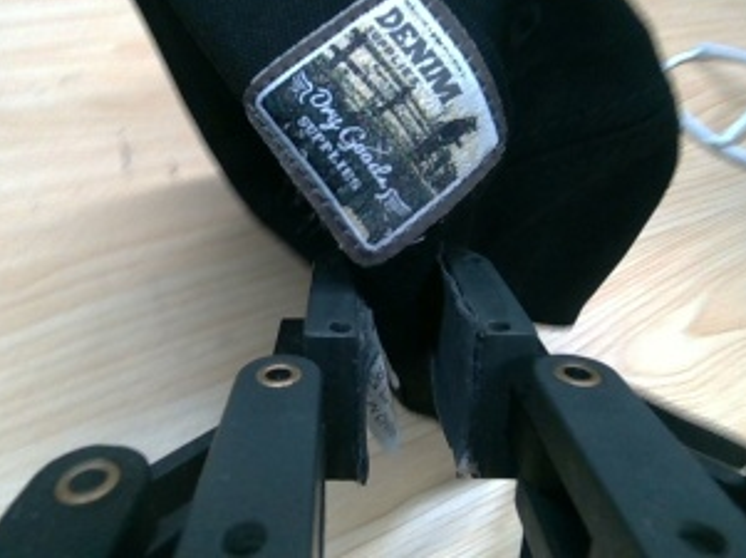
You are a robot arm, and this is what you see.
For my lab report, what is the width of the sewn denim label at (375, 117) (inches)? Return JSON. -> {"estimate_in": 1.3}
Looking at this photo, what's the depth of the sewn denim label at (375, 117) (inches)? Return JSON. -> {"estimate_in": 3.2}
